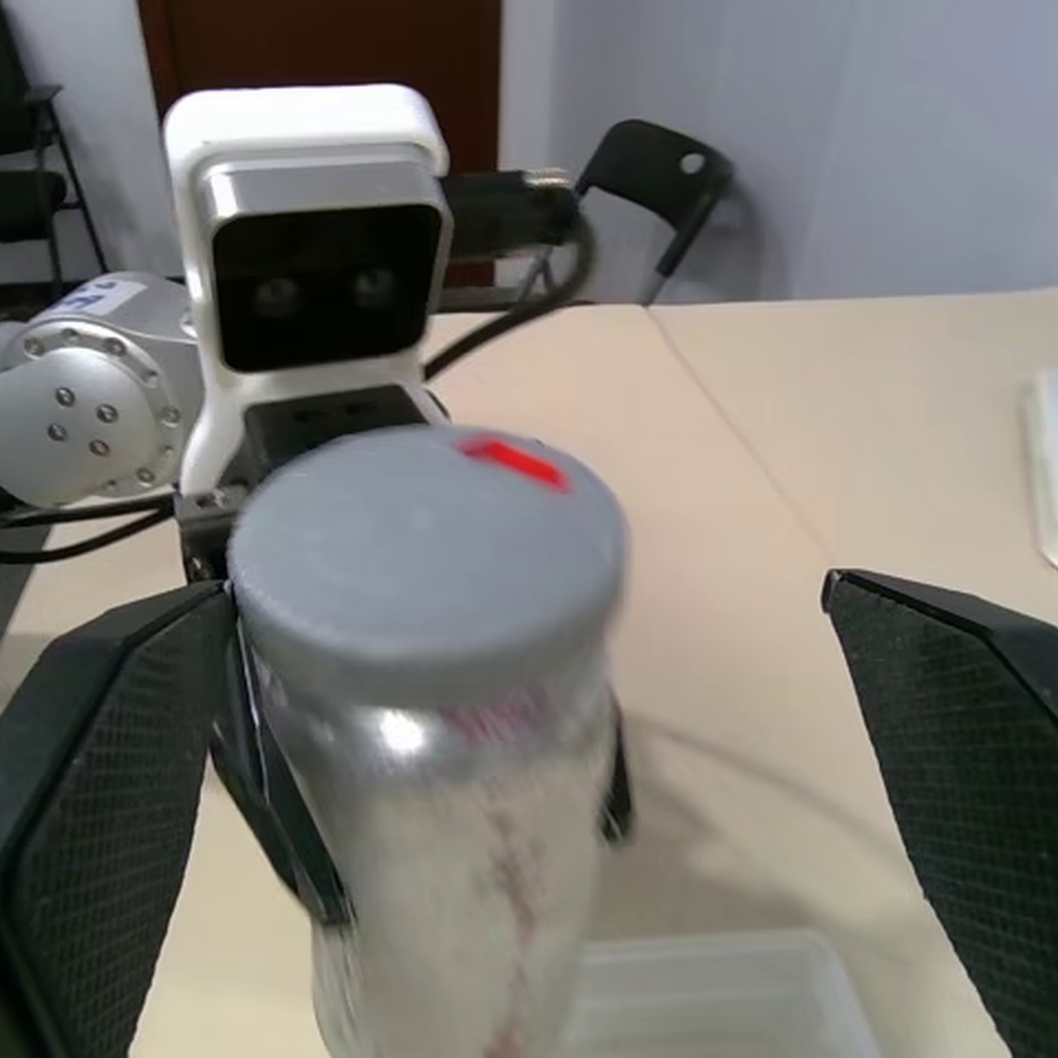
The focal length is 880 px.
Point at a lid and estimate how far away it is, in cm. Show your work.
Position in the image: (422, 563)
Endpoints: (229, 553), (621, 576)
Span in the image = sqrt((621 - 229)^2 + (576 - 553)^2) = 393 px
Actual span: about 4.6 cm
Distance from the camera = focal length * actual span / span in the image = 880 * 4.6 / 393 = 10.3 cm
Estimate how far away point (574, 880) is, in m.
0.116
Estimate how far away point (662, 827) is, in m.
0.310
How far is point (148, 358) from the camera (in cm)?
24.0
